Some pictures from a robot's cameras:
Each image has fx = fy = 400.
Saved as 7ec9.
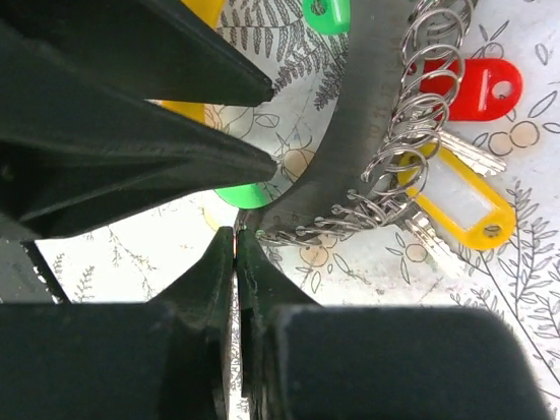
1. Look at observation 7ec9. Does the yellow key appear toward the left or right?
right
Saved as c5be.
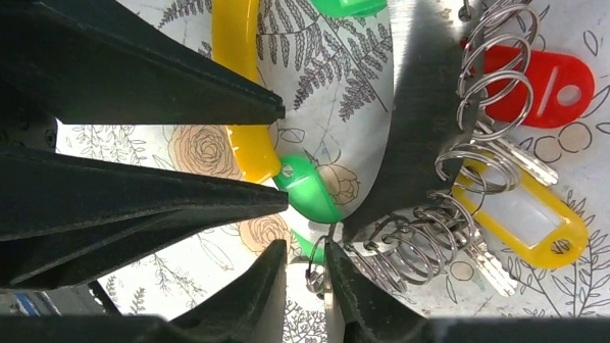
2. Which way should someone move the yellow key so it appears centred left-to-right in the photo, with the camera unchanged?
left
